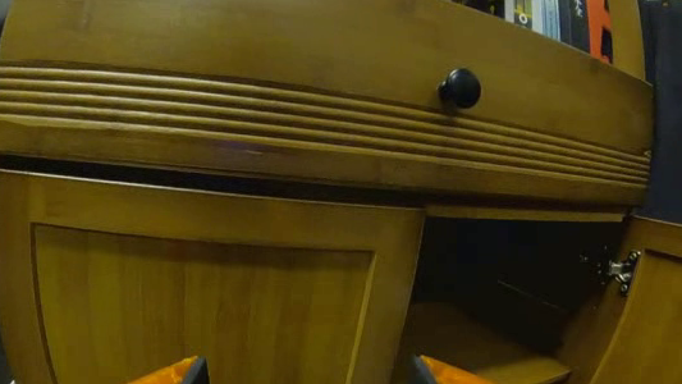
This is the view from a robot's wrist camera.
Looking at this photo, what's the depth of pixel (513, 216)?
That's 27.1cm.

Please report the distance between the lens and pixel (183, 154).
Approximately 18.9cm.

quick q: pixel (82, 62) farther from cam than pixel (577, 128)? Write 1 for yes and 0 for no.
0

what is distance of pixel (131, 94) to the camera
That's 17.5cm.

